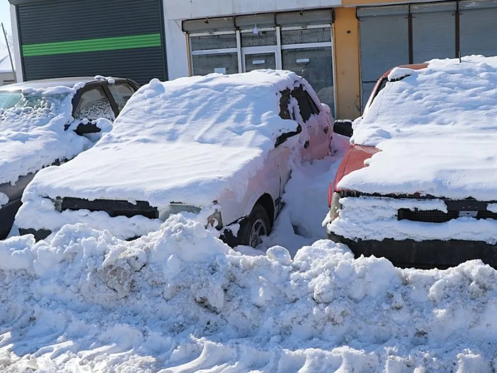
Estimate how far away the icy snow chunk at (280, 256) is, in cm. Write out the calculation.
Endpoints: (267, 250), (292, 261)
True size ≈ 18.8 cm
Size in pixels = √((292 − 267)² + (261 − 250)²) = 27 px
Focal length ≈ 650 px
Depth = focal length × true size / size in pixels = 650 × 18.8 / 27 = 452.6 cm
